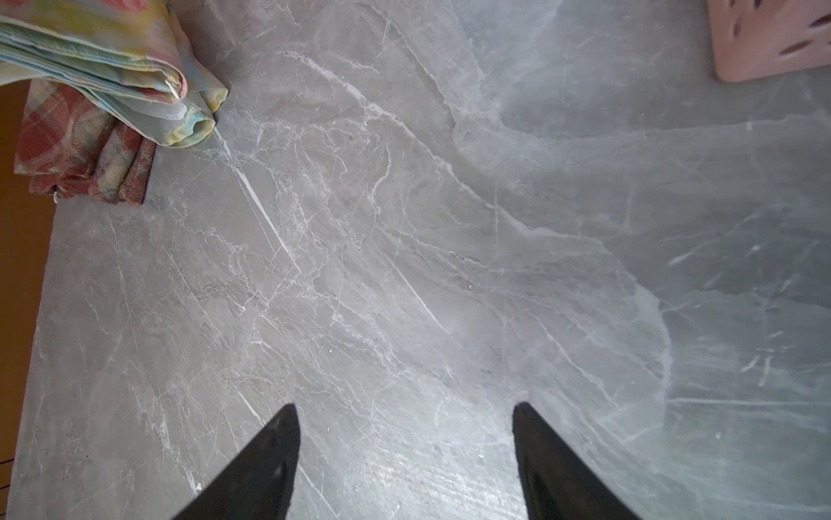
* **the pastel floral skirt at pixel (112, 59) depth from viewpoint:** 240 millimeters
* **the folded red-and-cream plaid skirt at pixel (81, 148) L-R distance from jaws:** left: 349 millimeters
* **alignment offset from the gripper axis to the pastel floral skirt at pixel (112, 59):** left: 238 millimeters and up: 112 millimeters
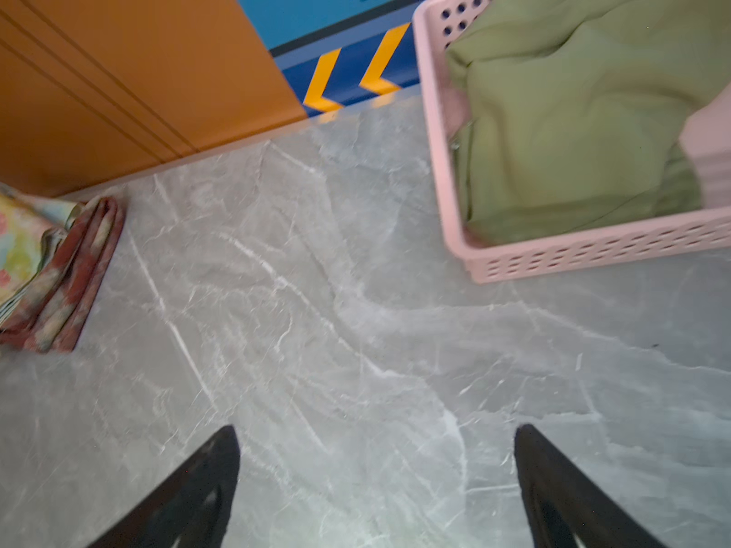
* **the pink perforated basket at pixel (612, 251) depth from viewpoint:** 218 millimeters
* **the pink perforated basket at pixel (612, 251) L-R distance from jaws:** right: 170 millimeters
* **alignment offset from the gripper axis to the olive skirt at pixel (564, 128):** right: 151 millimeters and up: 69 millimeters
